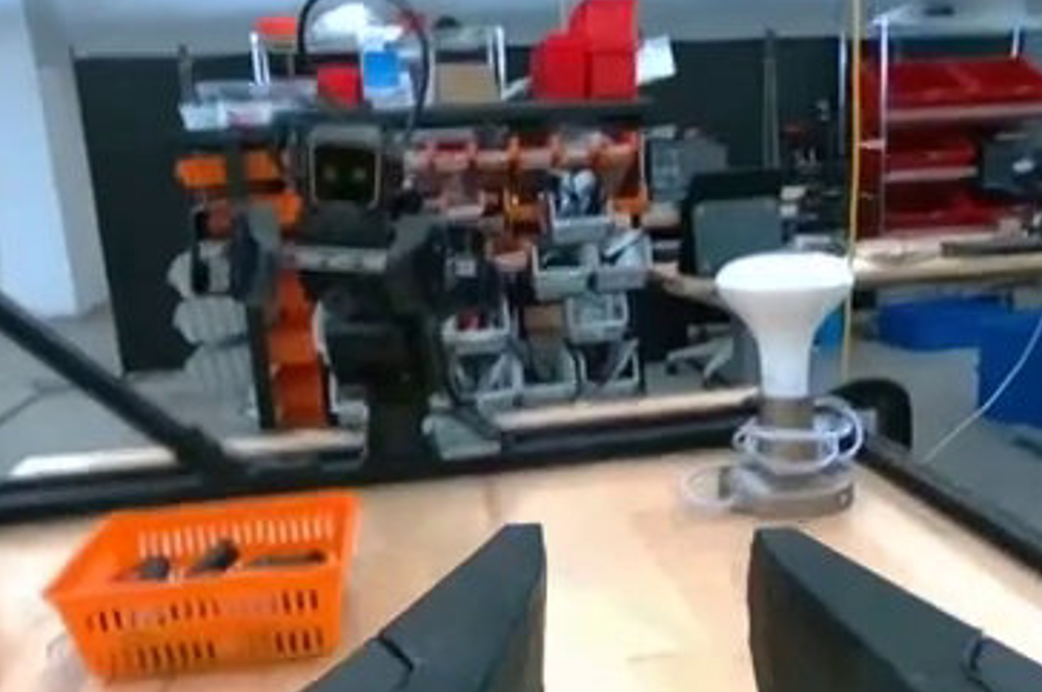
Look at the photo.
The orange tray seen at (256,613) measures 14 cm across.
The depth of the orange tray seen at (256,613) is 48 cm.
